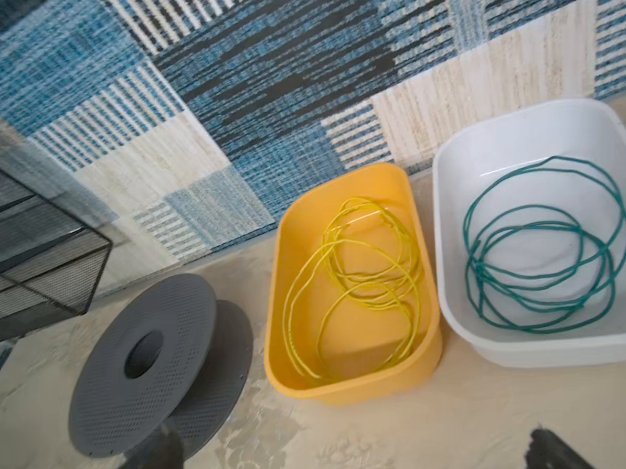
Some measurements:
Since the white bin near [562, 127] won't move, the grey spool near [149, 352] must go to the right in the image to meet it.
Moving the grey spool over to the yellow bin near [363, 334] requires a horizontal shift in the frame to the right.
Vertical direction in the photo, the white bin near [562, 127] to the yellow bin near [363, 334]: down.
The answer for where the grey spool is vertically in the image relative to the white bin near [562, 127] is down.
